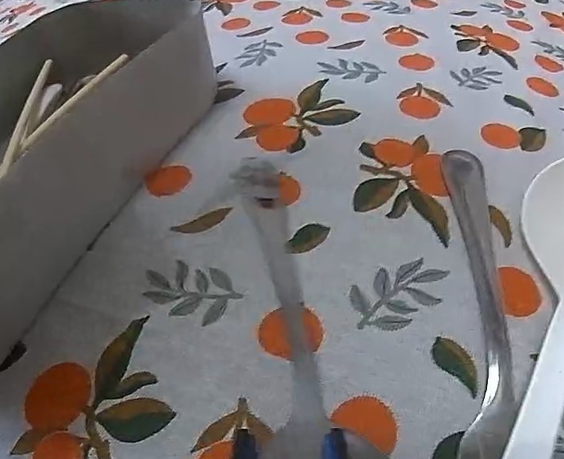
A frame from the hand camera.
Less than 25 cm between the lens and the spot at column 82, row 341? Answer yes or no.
Yes.
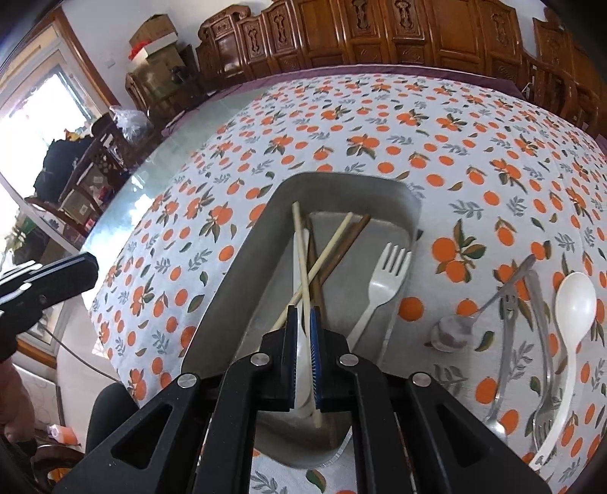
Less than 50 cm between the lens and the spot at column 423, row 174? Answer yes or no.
Yes.
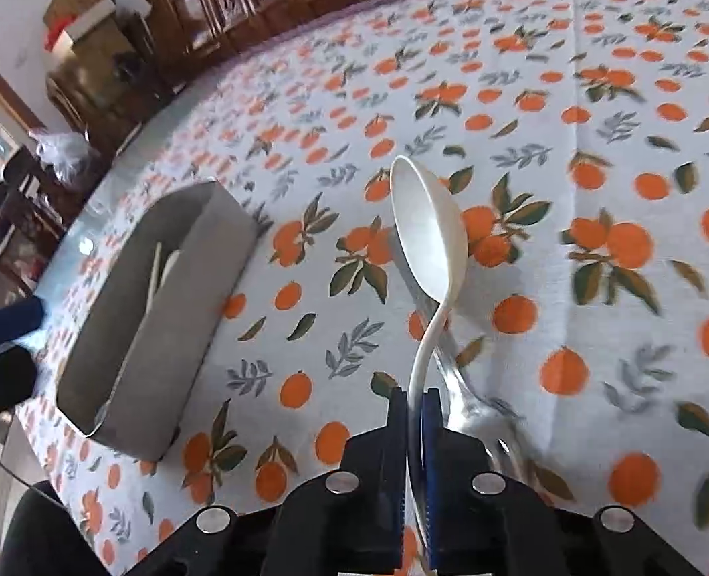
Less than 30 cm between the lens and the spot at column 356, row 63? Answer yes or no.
No.
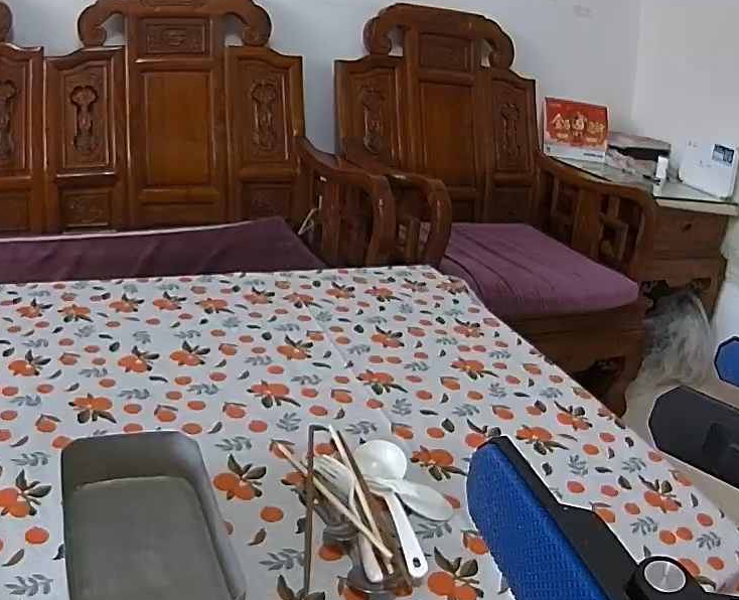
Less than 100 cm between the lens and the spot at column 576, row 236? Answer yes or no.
No.
